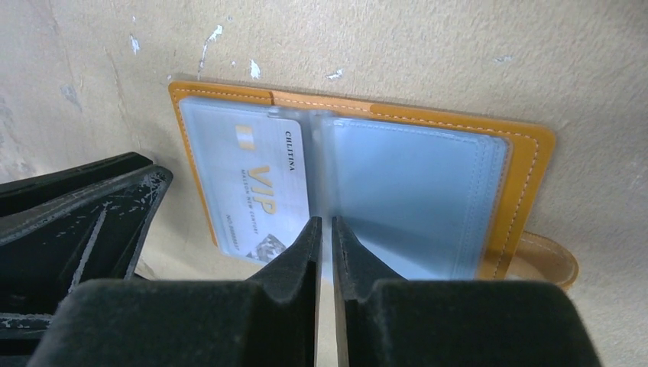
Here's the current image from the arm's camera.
Which one is more in the foreground, the spot at pixel (519, 161) or the spot at pixel (74, 59)? The spot at pixel (519, 161).
Is the spot at pixel (190, 274) less than 10 cm away from where the picture was taken? Reply YES or NO. NO.
Range to the spot at pixel (13, 242)? (in centimeters) ~13.1 cm.
distance from camera to the spot at pixel (298, 258)? (in centimeters) ~9.5 cm.
What is the distance between the camera and the spot at pixel (307, 77)? (in centimeters) ~12.8 cm.
Along the viewing direction, how far away is the spot at pixel (160, 151)? (in centimeters) ~19.6 cm.
